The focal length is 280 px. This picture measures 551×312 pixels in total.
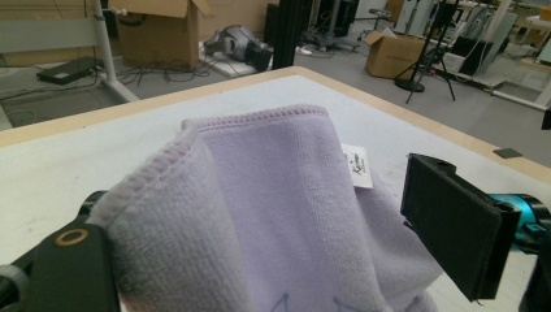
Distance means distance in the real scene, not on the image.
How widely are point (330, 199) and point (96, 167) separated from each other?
270 millimetres

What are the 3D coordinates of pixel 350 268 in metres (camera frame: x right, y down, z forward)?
(0.026, 0.040, 0.099)

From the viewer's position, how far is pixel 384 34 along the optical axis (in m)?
2.55

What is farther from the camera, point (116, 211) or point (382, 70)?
point (382, 70)

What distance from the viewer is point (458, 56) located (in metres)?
2.86

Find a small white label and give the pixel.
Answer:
[358,165]

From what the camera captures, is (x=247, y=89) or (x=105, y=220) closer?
(x=105, y=220)

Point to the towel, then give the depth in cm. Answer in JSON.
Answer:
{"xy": [272, 215], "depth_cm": 10.3}

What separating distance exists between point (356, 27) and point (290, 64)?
331.1 cm

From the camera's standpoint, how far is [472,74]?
2.91 m

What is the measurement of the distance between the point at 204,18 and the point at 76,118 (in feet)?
8.24

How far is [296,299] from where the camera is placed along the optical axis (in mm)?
104

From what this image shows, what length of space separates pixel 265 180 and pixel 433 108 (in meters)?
2.54

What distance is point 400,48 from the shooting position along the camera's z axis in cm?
255.6

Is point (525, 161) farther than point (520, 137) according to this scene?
No

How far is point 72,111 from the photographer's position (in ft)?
5.13

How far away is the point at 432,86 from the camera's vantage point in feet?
8.87

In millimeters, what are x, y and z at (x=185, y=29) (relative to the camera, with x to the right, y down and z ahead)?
(-659, -923, 2043)

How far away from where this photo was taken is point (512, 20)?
2803 millimetres
